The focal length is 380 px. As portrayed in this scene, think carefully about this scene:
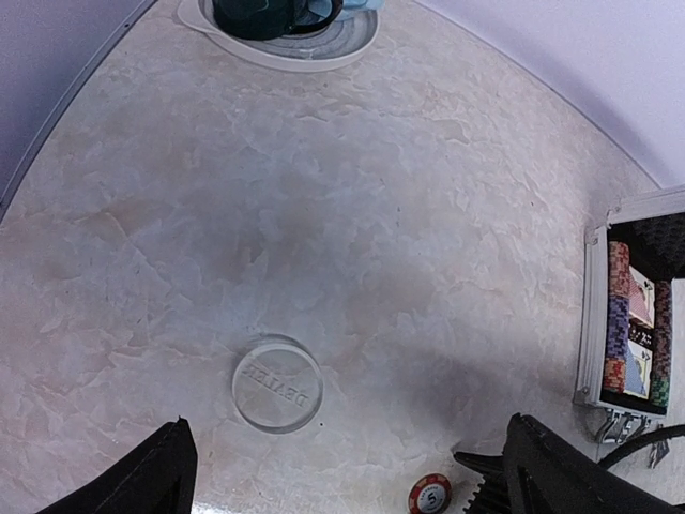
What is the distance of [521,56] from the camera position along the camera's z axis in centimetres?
45.2

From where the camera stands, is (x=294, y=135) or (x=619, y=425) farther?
(x=619, y=425)

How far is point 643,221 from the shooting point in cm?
35.0

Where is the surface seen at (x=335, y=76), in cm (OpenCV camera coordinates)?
(-0.8, -16.9, 32.7)

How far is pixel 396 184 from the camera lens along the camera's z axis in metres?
0.32

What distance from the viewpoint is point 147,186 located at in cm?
24.6

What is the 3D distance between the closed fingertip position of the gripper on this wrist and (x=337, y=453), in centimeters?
17.4

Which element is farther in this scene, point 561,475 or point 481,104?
point 481,104

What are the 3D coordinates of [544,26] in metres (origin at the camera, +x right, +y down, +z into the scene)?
(0.268, -0.309, 0.390)

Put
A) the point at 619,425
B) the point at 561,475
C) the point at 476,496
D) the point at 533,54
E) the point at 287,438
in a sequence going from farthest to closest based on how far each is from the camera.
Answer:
the point at 533,54 → the point at 619,425 → the point at 287,438 → the point at 476,496 → the point at 561,475

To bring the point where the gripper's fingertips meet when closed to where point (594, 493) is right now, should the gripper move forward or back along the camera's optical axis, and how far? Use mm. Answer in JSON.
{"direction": "back", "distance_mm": 43}

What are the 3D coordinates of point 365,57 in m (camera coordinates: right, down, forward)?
(0.022, -0.203, 0.346)

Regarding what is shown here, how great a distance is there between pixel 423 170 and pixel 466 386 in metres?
0.19

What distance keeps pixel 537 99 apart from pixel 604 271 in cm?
24.8

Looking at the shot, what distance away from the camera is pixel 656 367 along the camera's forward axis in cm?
35.9

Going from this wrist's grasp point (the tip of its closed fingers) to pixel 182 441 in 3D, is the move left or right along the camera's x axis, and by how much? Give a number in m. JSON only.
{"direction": "left", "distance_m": 0.045}

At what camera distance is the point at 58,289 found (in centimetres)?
20.7

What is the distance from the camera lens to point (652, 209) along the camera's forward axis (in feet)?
1.00

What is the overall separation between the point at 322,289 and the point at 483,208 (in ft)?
0.59

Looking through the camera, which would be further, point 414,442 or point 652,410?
point 652,410

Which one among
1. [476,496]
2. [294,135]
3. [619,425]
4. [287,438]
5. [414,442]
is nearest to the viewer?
[476,496]

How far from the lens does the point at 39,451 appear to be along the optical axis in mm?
173

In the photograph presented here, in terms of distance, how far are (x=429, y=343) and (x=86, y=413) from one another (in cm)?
25.9

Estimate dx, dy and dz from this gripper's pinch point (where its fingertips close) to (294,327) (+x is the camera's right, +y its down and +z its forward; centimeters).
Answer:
(-3.5, -0.3, 16.4)

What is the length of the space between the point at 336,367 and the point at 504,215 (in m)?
0.22

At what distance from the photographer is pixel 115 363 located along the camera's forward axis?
0.21 metres

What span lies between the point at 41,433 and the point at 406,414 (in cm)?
26.7
